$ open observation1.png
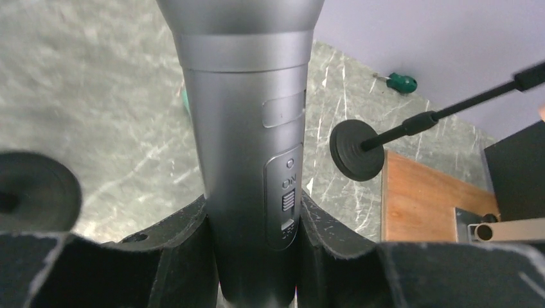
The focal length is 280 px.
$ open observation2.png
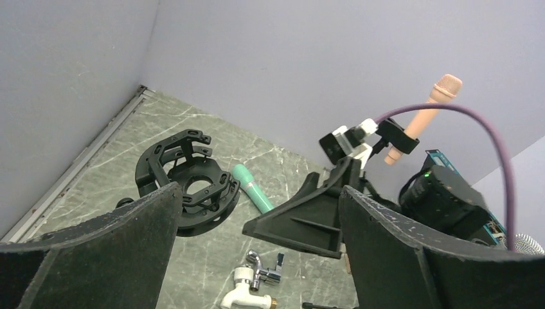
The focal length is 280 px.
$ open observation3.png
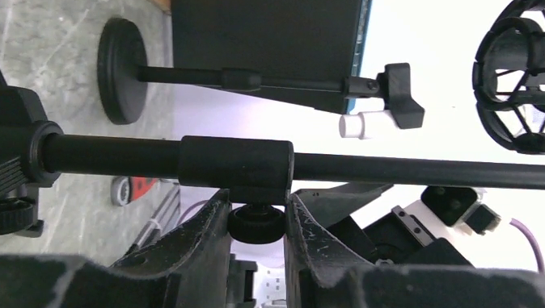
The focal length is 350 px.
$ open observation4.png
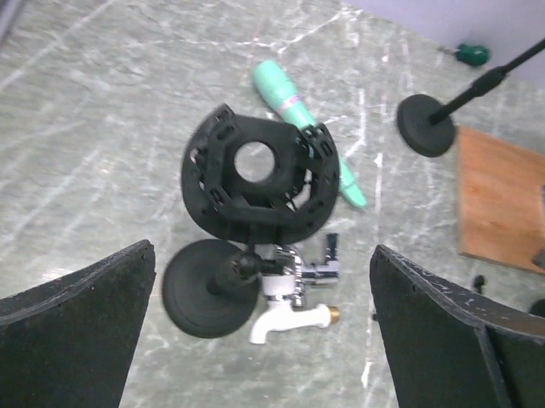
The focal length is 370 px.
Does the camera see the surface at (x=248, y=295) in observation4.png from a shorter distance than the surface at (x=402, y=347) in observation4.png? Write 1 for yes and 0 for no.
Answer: 0
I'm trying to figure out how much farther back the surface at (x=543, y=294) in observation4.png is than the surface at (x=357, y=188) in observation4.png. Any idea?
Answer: Roughly 8.4 centimetres.
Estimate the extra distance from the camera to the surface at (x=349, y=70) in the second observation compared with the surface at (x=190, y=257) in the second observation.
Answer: The surface at (x=349, y=70) in the second observation is farther by 24.5 centimetres.
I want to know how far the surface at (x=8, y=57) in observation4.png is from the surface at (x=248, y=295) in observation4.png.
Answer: It's about 39.3 centimetres.
